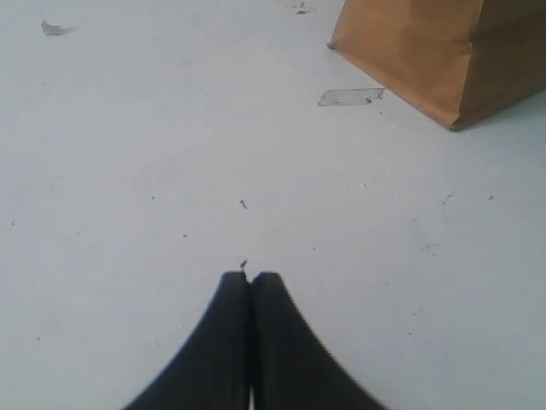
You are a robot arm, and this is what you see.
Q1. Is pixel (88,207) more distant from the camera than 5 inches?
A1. yes

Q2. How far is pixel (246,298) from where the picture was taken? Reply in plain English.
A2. The camera is 4.0 inches from pixel (246,298).

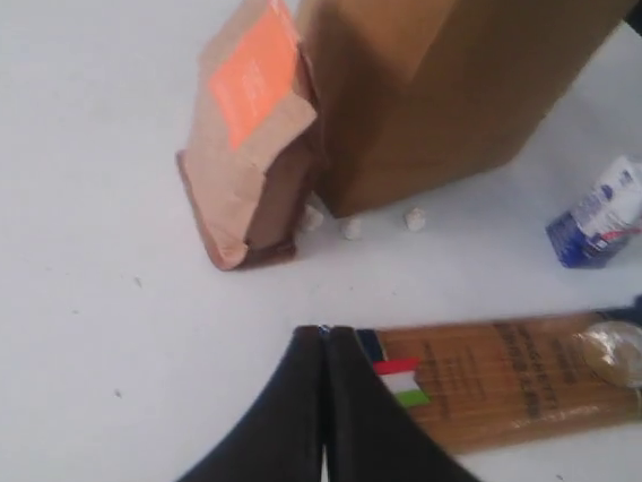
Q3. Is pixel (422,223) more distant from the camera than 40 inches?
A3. no

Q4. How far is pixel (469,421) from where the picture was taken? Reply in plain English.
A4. The camera is 13.4 inches from pixel (469,421).

